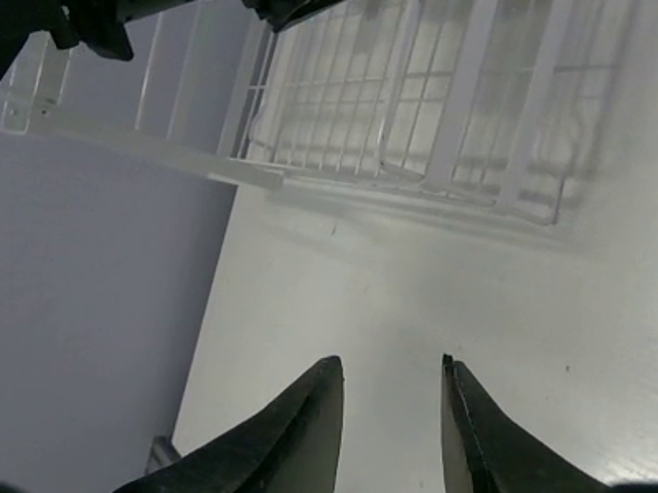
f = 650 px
How much more distant from the viewpoint is the surface at column 350, row 216 than the surface at column 525, row 447? I need it in mm. Just the number.
Answer:
481
